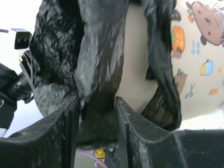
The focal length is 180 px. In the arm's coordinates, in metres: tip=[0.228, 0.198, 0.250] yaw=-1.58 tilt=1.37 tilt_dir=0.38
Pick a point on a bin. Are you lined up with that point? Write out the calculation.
Bin: pixel (207, 48)
Spot straight below the gripper: (97, 100)
Gap right in the picture ≈ 0.026 m
Gap up in the picture ≈ 0.061 m
Picture right, in the arm's axes = (cos(yaw), sin(yaw)) = (cos(-1.58), sin(-1.58)) = (-0.009, -1.000)
Picture up, in the arm's axes = (-sin(yaw), cos(yaw)) = (1.000, -0.009)
Move = gap right * picture right + gap up * picture up = 0.026 * (-0.009, -1.000) + 0.061 * (1.000, -0.009) = (0.061, -0.027) m
New position = tip + move = (0.228, 0.198) + (0.061, -0.027) = (0.289, 0.171) m
Length of the move = sqrt(0.061^2 + (-0.027)^2) = 0.067 m
Lined up (within 0.02 m)? 0.067 >= 0.02, so no
